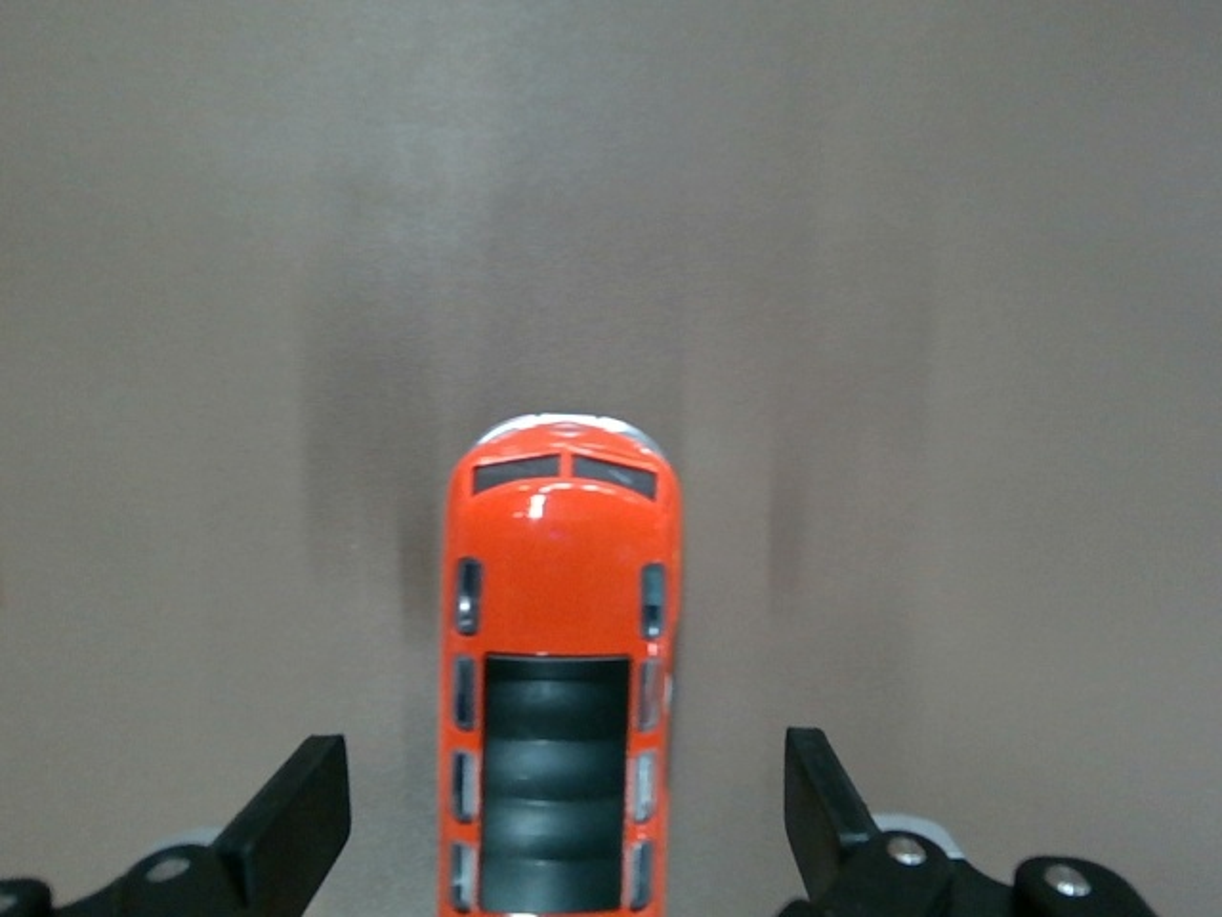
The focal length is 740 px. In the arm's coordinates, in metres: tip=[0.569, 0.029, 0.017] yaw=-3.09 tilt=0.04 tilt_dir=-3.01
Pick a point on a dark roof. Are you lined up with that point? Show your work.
Dark roof: at (554, 786)
Spot straight below the gripper: (570, 746)
Error right in the picture ≈ -0.002 m
Error up in the picture ≈ 0.008 m (as if seen from straight overhead; perspective puts the point's pixel below the landing spot)
Picture right, in the arm's axes = (cos(yaw), sin(yaw)) = (cos(-3.09), sin(-3.09)) = (-0.999, -0.052)
Picture up, in the arm's axes = (-sin(yaw), cos(yaw)) = (0.052, -0.999)
Move = error right × picture right + error up × picture up = -0.002 × (-0.999, -0.052) + 0.008 × (0.052, -0.999) = (0.002, -0.008) m
Target = tip + move = (0.569, 0.029) + (0.002, -0.008) = (0.571, 0.021) m
Distance to move = √(0.002² + (-0.008)²) = 0.008 m
Lined up (within 0.02 m)? 0.008 < 0.02, so yes
